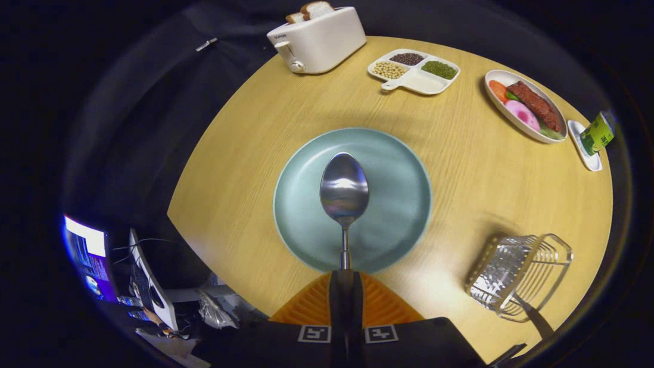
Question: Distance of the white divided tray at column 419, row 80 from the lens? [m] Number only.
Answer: 0.277

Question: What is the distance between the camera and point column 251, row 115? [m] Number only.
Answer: 0.390

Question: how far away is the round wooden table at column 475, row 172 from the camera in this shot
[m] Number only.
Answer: 0.206

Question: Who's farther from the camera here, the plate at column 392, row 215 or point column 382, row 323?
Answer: plate at column 392, row 215

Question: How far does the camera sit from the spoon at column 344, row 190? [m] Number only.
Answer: 0.153

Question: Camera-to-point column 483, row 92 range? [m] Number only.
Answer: 0.241

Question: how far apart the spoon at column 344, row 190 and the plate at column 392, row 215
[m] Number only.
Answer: 0.101

